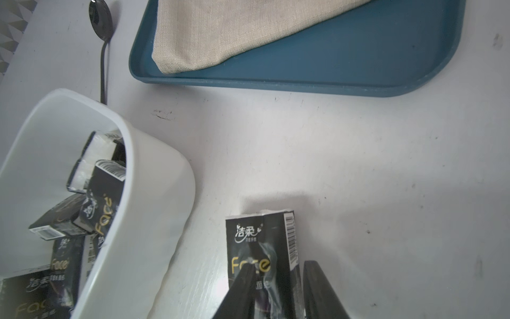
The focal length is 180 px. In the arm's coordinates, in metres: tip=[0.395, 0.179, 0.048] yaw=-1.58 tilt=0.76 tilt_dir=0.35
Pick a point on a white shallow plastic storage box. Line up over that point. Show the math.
White shallow plastic storage box: at (123, 285)
Where the gripper would land: (267, 267)
Offset right in the image: about -0.094 m
Offset up in the image: about -0.016 m
Image right, in the arm's axes = (cos(yaw), sin(yaw)) = (cos(-1.58), sin(-1.58)) = (-0.009, -1.000)
Image up, in the arm's axes = (-sin(yaw), cos(yaw)) = (1.000, -0.009)
Move = offset right * image right + offset up * image up = -0.094 * (-0.009, -1.000) + (-0.016) * (1.000, -0.009) = (-0.015, 0.094) m
Target = tip + move = (0.395, 0.179) + (-0.015, 0.094) = (0.380, 0.273) m
Distance to move = sqrt((-0.015)^2 + 0.094^2) = 0.095 m
Already lined up (within 0.02 m)? 0.095 >= 0.02, so no
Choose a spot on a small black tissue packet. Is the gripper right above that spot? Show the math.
Small black tissue packet: at (61, 223)
Where the gripper would land: (267, 267)
Offset right in the image: about -0.174 m
Offset up in the image: about 0.017 m
Image right, in the arm's axes = (cos(yaw), sin(yaw)) = (cos(-1.58), sin(-1.58)) = (-0.009, -1.000)
Image up, in the arm's axes = (-sin(yaw), cos(yaw)) = (1.000, -0.009)
Move = offset right * image right + offset up * image up = -0.174 * (-0.009, -1.000) + 0.017 * (1.000, -0.009) = (0.019, 0.174) m
Target = tip + move = (0.395, 0.179) + (0.019, 0.174) = (0.414, 0.353) m
Distance to move = sqrt(0.019^2 + 0.174^2) = 0.175 m
Lined up (within 0.02 m)? 0.175 >= 0.02, so no
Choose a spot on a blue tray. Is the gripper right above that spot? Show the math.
Blue tray: at (378, 50)
Where the gripper would land: (267, 267)
Offset right in the image: about 0.072 m
Offset up in the image: about 0.129 m
Image right, in the arm's axes = (cos(yaw), sin(yaw)) = (cos(-1.58), sin(-1.58)) = (-0.009, -1.000)
Image up, in the arm's axes = (-sin(yaw), cos(yaw)) = (1.000, -0.009)
Move = offset right * image right + offset up * image up = 0.072 * (-0.009, -1.000) + 0.129 * (1.000, -0.009) = (0.128, -0.073) m
Target = tip + move = (0.395, 0.179) + (0.128, -0.073) = (0.523, 0.106) m
Distance to move = sqrt(0.128^2 + (-0.073)^2) = 0.147 m
Lined up (within 0.02 m)? 0.147 >= 0.02, so no
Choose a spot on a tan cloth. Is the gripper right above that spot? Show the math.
Tan cloth: at (206, 31)
Where the gripper would land: (267, 267)
Offset right in the image: about -0.066 m
Offset up in the image: about 0.180 m
Image right, in the arm's axes = (cos(yaw), sin(yaw)) = (cos(-1.58), sin(-1.58)) = (-0.009, -1.000)
Image up, in the arm's axes = (-sin(yaw), cos(yaw)) = (1.000, -0.009)
Move = offset right * image right + offset up * image up = -0.066 * (-0.009, -1.000) + 0.180 * (1.000, -0.009) = (0.181, 0.064) m
Target = tip + move = (0.395, 0.179) + (0.181, 0.064) = (0.576, 0.243) m
Distance to move = sqrt(0.181^2 + 0.064^2) = 0.192 m
Lined up (within 0.02 m)? 0.192 >= 0.02, so no
